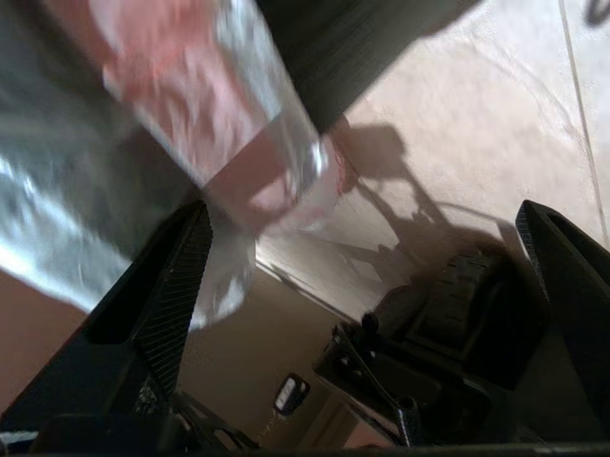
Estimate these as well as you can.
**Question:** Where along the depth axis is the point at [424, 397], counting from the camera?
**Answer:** That's 40.0 cm.

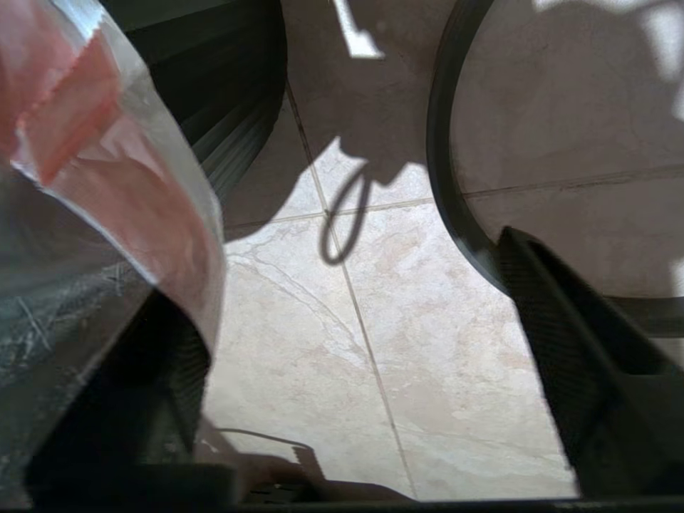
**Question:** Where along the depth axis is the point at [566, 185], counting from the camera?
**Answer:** That's 26.5 cm.

